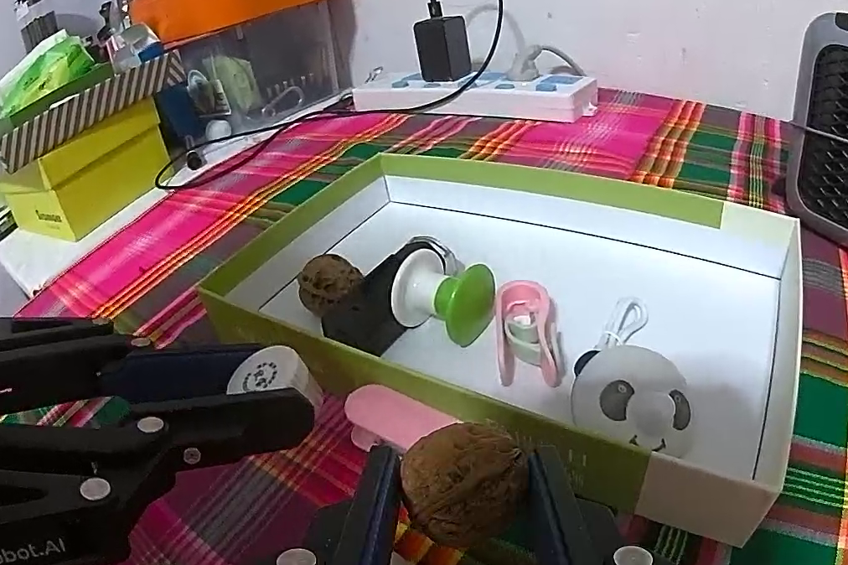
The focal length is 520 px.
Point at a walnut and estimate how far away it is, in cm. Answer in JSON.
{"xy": [462, 475], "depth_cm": 10.6}
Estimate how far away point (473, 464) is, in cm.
10.8
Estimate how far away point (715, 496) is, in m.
0.12
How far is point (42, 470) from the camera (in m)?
0.09
